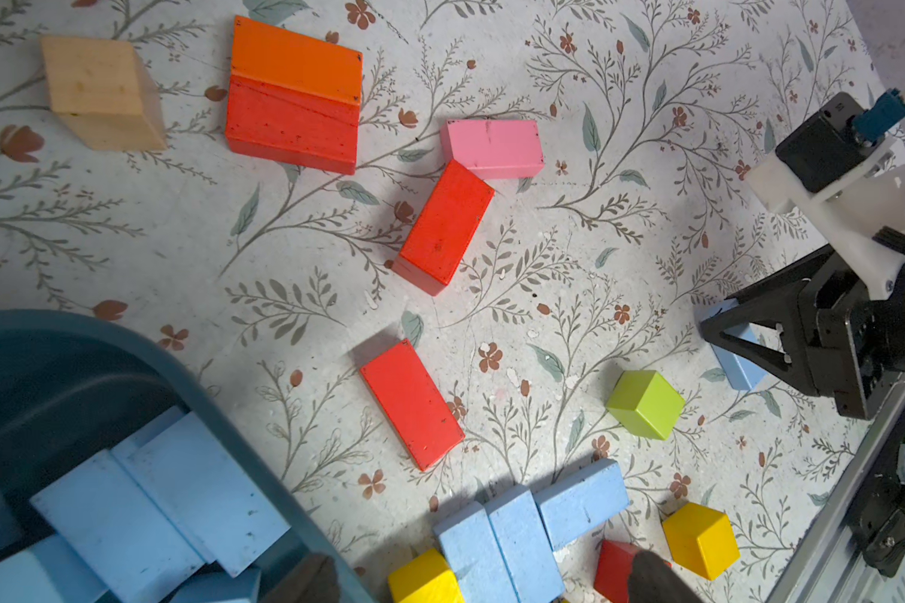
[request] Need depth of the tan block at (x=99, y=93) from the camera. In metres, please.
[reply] 0.157 metres
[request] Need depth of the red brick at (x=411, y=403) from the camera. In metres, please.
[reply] 0.204 metres
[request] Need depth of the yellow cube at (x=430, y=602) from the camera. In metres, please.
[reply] 0.192 metres
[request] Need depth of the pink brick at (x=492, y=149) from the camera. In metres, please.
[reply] 0.231 metres
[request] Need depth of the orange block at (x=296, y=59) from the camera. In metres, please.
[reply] 0.197 metres
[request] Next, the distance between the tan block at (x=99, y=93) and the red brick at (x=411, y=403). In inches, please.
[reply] 6.7 inches
